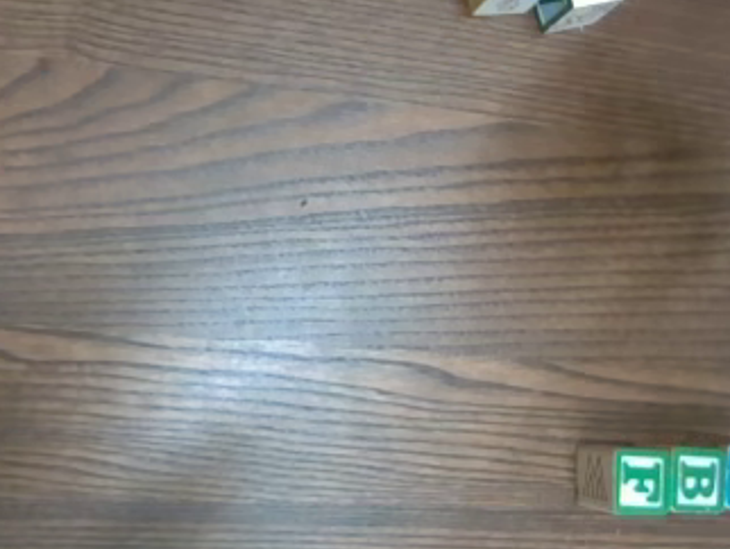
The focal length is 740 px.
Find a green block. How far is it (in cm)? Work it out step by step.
Position in the image: (694, 479)
Edges: (694, 514), (698, 448)
Size in pixels = √((698 − 694)² + (514 − 448)²) = 66 px
Real size ≈ 3.0 cm
Distance from the camera = focal length × real size / size in pixels = 740 × 3.0 / 66 = 33.6 cm
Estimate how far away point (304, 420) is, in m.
0.337
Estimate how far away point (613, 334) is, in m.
0.374
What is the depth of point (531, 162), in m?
0.371
